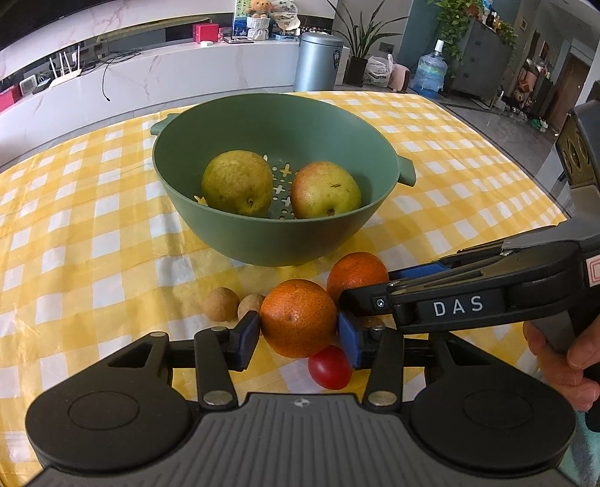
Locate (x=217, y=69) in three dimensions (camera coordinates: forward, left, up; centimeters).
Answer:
(130.0, 47.7, 103.5)

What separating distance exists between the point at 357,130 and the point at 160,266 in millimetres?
223

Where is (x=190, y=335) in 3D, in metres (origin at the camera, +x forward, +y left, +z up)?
(0.180, 0.078, -0.059)

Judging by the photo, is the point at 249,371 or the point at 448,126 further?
the point at 448,126

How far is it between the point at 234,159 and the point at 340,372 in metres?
0.17

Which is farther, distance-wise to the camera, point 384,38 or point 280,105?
point 384,38

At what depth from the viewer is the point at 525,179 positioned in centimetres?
45.3

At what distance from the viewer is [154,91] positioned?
1.21 meters

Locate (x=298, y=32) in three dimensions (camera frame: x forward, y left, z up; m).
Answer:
(1.419, 0.021, 1.426)

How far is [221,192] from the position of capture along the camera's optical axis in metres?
0.20

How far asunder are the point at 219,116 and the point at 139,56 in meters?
1.47

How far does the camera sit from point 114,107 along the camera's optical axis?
113.1 centimetres

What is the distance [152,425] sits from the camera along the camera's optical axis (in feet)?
0.15

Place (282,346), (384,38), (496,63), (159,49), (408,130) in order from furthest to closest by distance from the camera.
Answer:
1. (496,63)
2. (384,38)
3. (159,49)
4. (408,130)
5. (282,346)

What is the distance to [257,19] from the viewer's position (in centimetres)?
125.0

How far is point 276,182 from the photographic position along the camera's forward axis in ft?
0.97

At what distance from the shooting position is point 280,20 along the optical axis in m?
1.34

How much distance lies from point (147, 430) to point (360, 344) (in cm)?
8.3

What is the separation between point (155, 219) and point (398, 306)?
0.23m

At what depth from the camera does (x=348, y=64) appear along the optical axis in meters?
1.70

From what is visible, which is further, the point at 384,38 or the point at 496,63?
the point at 496,63

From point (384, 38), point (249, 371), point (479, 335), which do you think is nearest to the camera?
point (249, 371)

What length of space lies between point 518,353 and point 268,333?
245 millimetres
